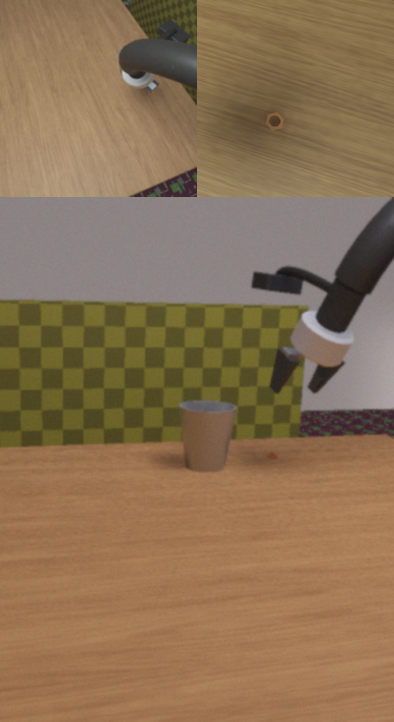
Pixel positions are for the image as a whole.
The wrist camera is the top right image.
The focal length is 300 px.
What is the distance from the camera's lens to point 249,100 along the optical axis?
23.4 centimetres

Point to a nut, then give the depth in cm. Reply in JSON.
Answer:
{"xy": [274, 127], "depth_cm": 22.9}

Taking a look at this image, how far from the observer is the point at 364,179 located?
24.0 centimetres

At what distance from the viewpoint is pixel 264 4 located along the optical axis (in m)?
0.238

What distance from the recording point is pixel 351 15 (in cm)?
24.4
